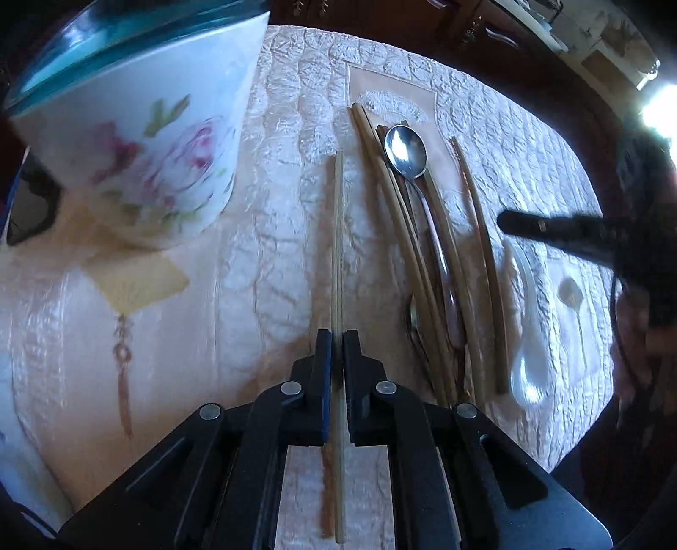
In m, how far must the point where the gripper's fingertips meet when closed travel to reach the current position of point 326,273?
0.038

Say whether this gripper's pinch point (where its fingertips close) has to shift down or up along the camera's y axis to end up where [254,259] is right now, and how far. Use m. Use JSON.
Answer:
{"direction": "up", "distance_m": 0.044}

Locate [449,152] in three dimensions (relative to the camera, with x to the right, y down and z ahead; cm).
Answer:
(11.1, -12.0, 21.4)

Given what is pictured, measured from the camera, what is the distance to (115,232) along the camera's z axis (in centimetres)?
10.3

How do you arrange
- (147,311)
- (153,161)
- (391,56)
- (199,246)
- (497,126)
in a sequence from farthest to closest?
(497,126) → (391,56) → (199,246) → (147,311) → (153,161)

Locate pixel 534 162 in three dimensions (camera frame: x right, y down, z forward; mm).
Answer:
(283, -161, 262)

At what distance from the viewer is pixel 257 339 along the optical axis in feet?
0.390

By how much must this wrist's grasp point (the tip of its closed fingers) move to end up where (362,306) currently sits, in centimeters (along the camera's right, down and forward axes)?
(1.5, -1.9, 0.8)

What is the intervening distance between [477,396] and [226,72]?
18.7 centimetres

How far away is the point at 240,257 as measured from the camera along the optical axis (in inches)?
5.17

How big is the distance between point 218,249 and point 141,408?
3.72 inches

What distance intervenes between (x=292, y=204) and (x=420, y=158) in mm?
101

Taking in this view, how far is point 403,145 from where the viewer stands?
167mm

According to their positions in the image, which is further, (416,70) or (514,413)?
(416,70)

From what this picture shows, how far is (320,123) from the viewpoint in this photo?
0.601 ft

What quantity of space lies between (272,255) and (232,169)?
5.4 cm

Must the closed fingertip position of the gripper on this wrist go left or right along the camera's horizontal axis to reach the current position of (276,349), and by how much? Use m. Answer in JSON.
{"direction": "left", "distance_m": 0.028}

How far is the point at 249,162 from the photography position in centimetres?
15.6

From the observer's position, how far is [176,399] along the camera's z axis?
3.82 inches

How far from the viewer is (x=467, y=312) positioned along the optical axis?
0.137 metres

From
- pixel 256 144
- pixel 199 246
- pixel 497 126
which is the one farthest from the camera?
pixel 497 126

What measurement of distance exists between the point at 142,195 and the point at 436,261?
0.527 feet

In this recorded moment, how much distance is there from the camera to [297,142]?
17.1cm

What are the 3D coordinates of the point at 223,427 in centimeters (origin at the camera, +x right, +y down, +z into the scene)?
(-3.2, 4.3, 6.0)

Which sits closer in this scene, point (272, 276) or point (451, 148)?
point (272, 276)

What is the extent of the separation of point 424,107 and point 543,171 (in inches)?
8.51

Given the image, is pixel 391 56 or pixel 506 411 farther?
pixel 391 56
